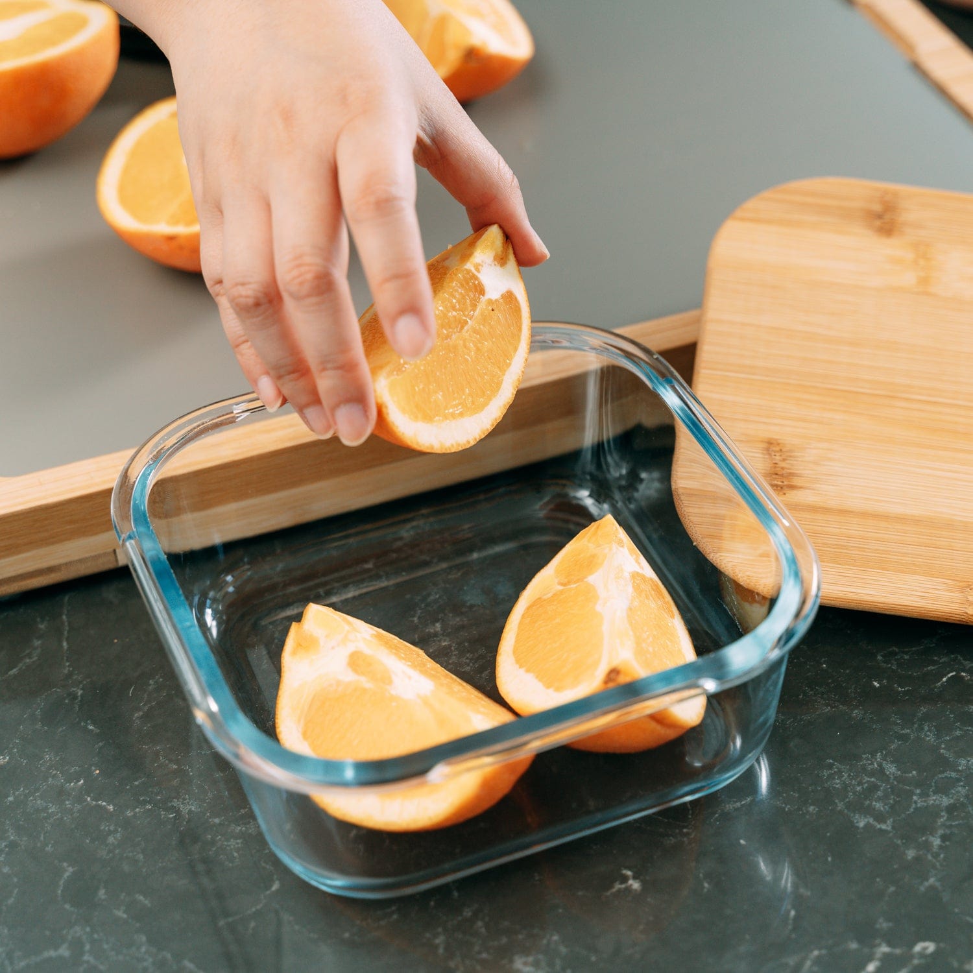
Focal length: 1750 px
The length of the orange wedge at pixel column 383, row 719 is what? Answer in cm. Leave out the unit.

6.5

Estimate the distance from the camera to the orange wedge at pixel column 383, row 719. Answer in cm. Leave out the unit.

42.6

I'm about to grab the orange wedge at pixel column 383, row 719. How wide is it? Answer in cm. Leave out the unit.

4.5

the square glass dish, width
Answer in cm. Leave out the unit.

15.4

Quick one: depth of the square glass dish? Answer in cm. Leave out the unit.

50.6

